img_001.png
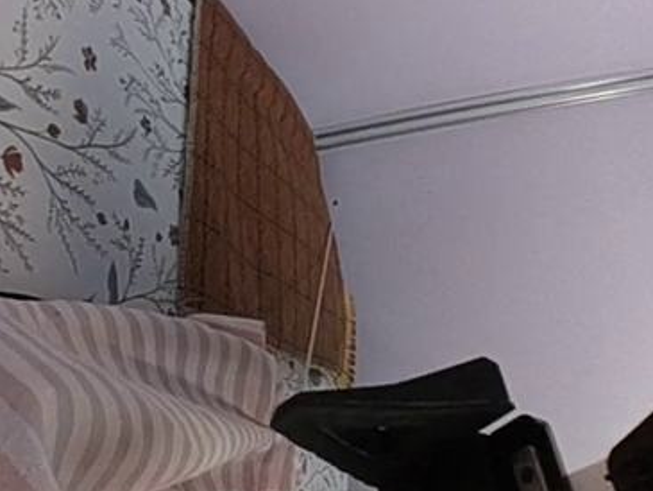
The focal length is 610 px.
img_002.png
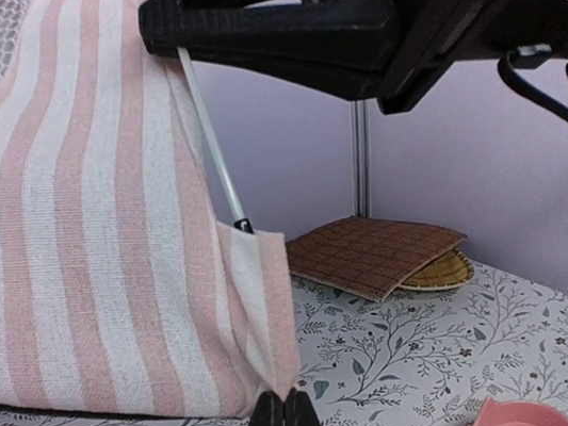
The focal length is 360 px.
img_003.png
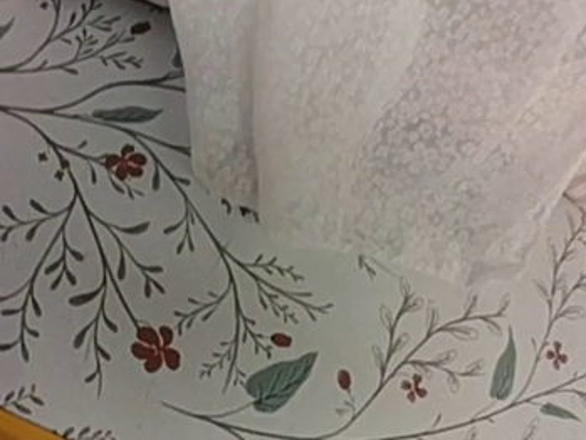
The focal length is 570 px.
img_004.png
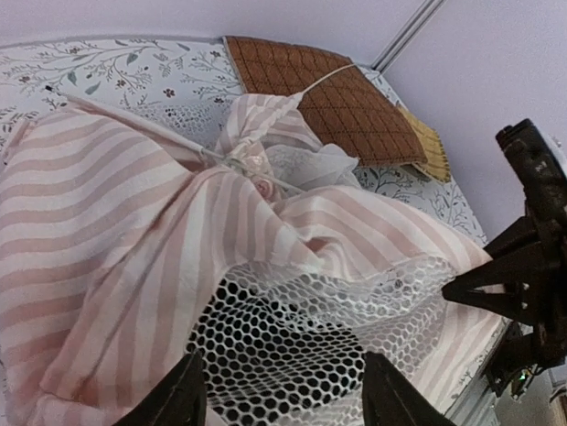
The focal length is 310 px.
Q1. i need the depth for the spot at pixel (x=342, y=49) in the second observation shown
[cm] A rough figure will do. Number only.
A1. 9

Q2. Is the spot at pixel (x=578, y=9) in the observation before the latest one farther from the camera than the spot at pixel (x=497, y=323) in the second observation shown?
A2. No.

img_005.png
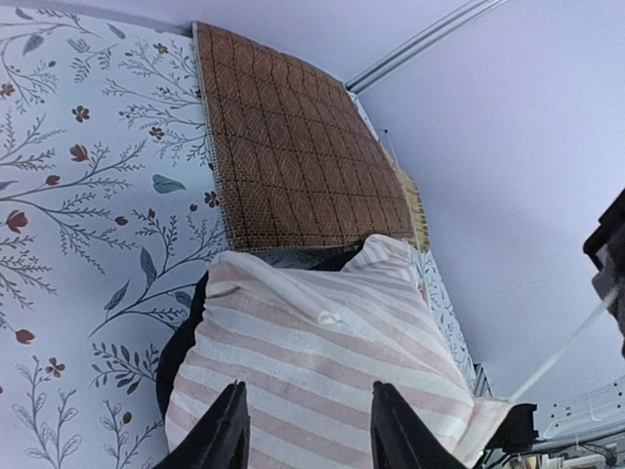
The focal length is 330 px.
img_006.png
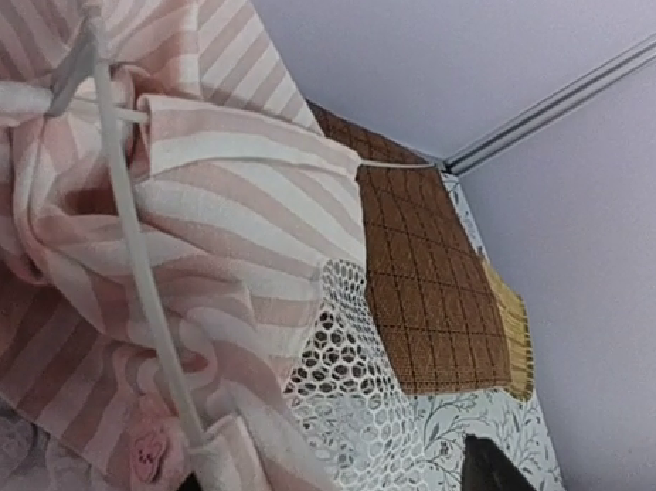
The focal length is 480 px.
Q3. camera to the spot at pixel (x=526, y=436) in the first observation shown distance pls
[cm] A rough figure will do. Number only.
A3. 20

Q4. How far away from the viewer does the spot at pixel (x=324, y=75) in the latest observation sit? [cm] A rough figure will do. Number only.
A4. 53

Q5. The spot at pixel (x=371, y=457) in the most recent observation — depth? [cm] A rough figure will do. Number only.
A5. 39

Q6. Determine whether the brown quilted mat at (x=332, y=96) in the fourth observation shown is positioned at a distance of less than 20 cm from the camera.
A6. No.

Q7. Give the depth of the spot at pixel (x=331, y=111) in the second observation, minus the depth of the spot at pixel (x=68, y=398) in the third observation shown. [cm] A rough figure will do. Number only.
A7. 65

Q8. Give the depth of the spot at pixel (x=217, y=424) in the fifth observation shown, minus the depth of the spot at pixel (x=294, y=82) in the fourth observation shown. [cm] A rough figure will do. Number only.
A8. -44

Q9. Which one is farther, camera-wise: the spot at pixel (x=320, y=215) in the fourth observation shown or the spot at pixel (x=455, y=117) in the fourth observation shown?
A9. spot at pixel (x=455, y=117) in the fourth observation shown

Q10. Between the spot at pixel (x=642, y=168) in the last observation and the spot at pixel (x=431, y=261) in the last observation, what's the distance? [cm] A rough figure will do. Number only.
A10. 41

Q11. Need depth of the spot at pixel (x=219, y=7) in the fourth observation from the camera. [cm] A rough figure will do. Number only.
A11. 47

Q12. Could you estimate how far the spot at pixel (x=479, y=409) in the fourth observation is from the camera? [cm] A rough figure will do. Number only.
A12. 37

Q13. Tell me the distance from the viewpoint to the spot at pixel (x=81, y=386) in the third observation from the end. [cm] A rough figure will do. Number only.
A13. 17

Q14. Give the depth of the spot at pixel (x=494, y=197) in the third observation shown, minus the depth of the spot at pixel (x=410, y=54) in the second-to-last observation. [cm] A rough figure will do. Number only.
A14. -41

